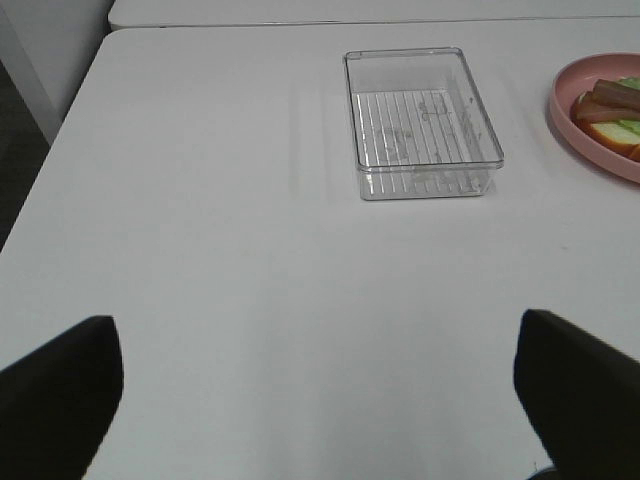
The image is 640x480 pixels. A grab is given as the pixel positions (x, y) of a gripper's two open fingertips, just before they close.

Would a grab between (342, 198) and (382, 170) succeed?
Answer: Yes

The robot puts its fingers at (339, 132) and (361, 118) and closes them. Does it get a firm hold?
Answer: No

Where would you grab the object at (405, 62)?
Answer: [[335, 125], [366, 126]]

